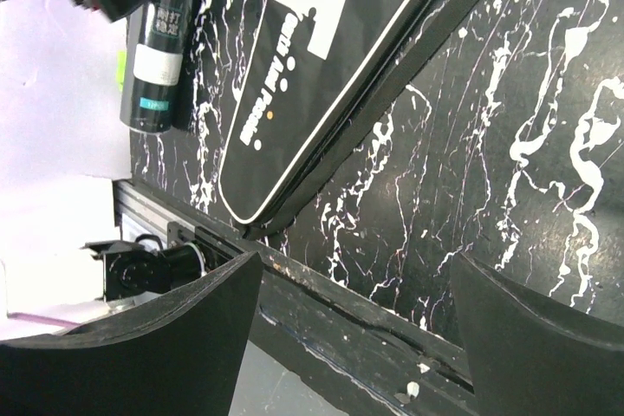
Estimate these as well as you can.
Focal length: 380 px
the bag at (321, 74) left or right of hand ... left
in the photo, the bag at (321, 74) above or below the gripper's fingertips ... above
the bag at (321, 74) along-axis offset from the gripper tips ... 25.5 cm
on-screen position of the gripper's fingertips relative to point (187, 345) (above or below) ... above
